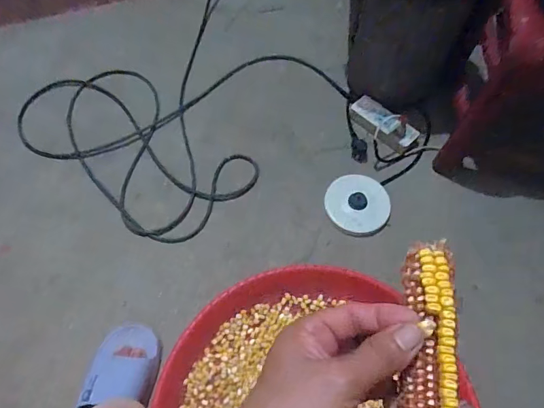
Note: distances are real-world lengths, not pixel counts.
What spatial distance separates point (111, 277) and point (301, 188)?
1.265 ft

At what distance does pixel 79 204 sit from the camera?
0.798 metres

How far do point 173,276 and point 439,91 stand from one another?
0.650 m

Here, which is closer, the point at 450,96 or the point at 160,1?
the point at 450,96

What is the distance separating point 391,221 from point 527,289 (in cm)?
25.5

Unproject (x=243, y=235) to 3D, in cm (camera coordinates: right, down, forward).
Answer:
(-5.4, 5.9, 78.8)

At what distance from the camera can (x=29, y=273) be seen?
0.741 meters

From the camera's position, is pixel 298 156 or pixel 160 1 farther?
pixel 160 1

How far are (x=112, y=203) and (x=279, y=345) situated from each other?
25.16 inches

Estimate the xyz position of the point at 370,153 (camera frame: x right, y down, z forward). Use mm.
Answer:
(198, -102, 854)

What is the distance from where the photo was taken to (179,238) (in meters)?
0.782

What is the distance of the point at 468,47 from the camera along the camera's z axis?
0.826 m

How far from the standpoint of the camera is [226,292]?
0.677m

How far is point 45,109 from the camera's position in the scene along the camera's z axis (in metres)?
0.928

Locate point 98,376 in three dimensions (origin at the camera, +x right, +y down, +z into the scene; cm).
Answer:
(-25.6, 25.4, 62.5)

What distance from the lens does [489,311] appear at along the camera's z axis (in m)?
0.745

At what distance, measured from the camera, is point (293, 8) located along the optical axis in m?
1.044

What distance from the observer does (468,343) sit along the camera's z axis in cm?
74.2

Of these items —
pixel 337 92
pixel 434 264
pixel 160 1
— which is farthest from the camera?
pixel 160 1

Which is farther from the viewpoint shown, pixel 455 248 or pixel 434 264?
pixel 455 248

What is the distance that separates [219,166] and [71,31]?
57.1cm

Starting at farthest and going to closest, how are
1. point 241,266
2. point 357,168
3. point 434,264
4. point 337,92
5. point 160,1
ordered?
point 160,1
point 337,92
point 357,168
point 241,266
point 434,264

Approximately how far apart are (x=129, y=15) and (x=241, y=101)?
405 millimetres
